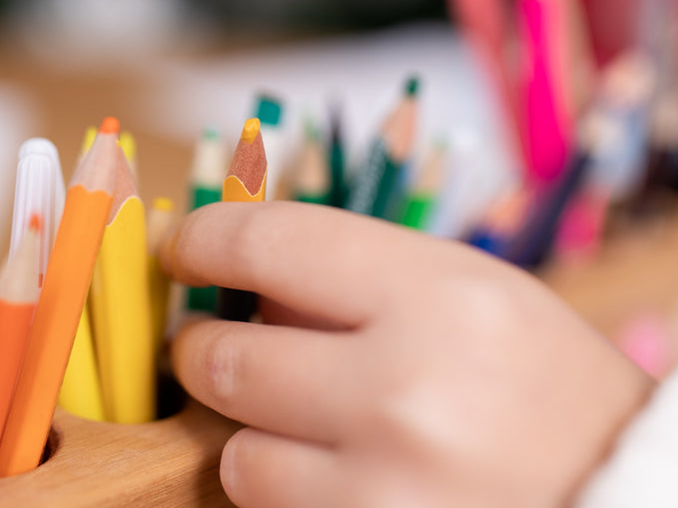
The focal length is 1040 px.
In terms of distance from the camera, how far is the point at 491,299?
22 centimetres

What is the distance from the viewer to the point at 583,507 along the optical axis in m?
0.21

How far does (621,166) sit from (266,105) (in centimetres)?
23

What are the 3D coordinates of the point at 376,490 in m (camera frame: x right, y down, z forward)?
(0.01, 0.05, 0.21)

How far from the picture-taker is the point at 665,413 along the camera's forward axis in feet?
0.73

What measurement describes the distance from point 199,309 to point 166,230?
1.2 inches

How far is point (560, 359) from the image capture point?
0.22 metres

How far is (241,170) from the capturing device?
24 cm

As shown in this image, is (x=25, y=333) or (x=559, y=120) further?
(x=559, y=120)

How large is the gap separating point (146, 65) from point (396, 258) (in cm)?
75

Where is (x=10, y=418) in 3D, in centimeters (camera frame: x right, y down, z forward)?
(-7, 4, 22)

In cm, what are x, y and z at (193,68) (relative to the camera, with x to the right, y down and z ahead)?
(-13, -17, 92)

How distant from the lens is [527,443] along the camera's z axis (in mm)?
215

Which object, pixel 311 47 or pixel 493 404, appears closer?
pixel 493 404

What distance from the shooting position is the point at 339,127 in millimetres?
320

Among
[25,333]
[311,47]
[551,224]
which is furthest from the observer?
[311,47]

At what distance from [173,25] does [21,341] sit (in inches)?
44.2

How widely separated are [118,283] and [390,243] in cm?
6

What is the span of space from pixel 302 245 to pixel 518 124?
0.27 m

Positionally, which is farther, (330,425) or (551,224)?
(551,224)

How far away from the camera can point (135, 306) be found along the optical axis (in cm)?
24

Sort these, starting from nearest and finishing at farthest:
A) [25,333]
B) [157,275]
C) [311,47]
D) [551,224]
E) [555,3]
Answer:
1. [25,333]
2. [157,275]
3. [551,224]
4. [555,3]
5. [311,47]

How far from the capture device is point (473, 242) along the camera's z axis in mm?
361
